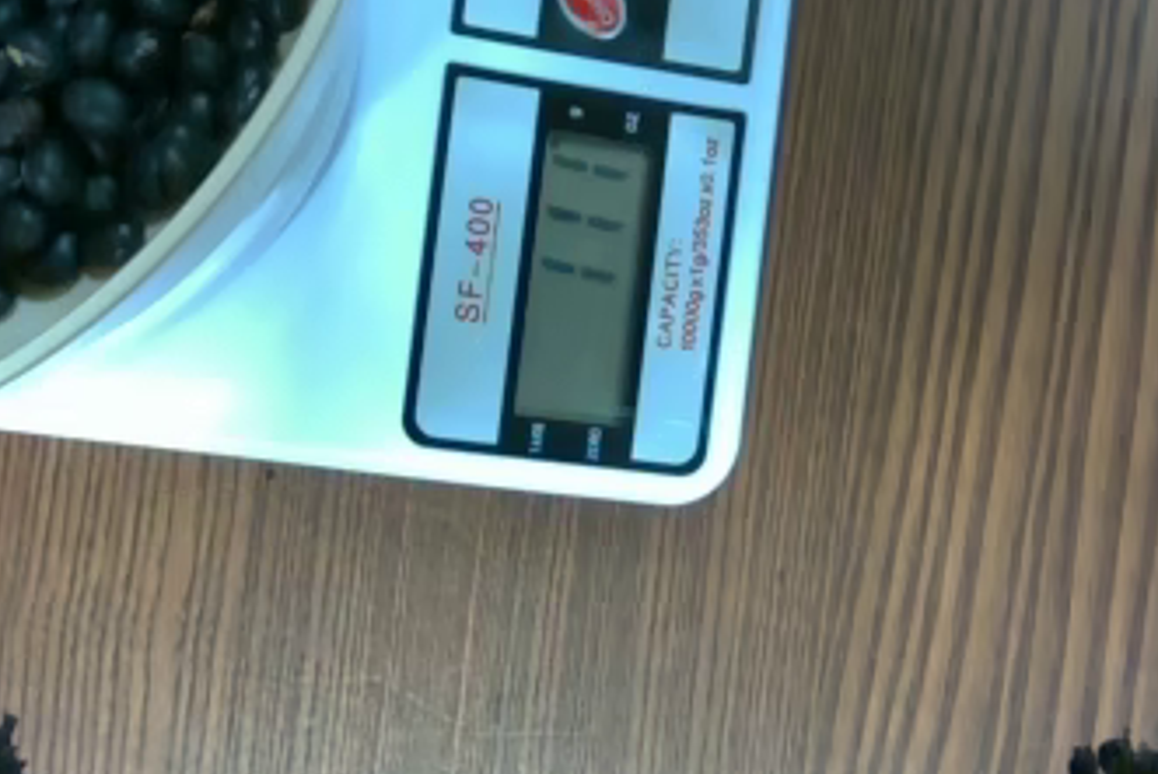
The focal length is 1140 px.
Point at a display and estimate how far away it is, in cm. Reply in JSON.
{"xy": [575, 351], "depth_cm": 20.5}
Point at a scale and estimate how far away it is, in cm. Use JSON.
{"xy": [467, 316], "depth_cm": 20.1}
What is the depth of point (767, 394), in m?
0.224
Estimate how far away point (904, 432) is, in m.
0.226
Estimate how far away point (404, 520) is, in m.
0.221
